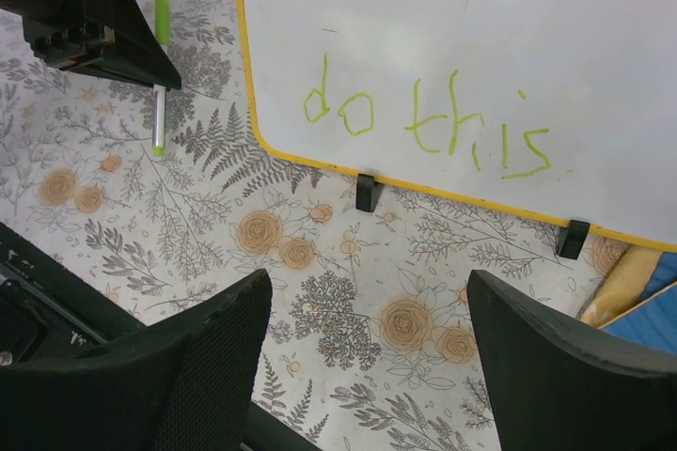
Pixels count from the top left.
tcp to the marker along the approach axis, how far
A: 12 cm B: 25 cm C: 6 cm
B
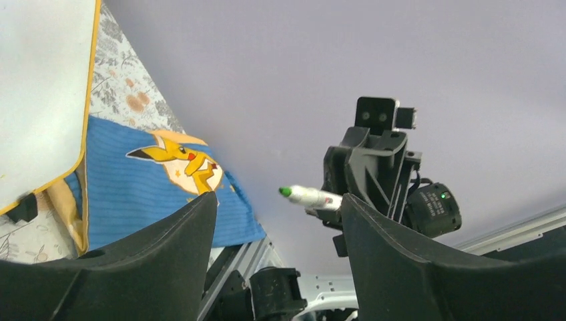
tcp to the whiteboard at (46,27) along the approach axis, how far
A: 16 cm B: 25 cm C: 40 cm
A
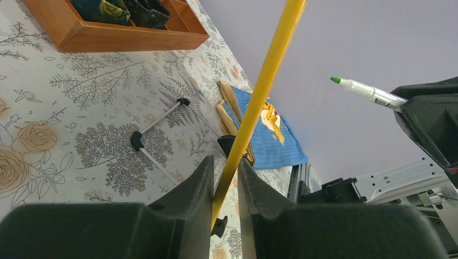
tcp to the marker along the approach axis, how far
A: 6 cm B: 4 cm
B
